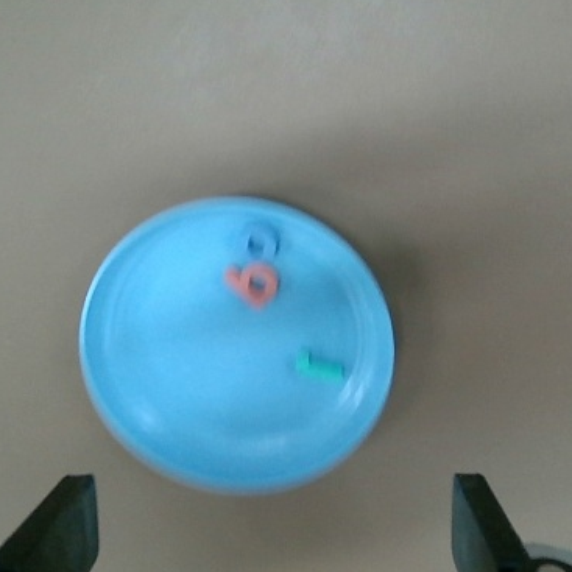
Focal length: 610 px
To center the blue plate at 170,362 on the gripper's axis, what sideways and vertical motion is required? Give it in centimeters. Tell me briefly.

It's 8.6 cm left and 2.7 cm down.

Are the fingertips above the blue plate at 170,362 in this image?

No.

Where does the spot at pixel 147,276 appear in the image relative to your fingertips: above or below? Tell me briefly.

The spot at pixel 147,276 appears above the fingertips in the image.

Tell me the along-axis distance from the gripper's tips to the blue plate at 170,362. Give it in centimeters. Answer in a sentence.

Measured along the approach axis, the fingertips are short of the blue plate at 170,362 by 23.6 cm.

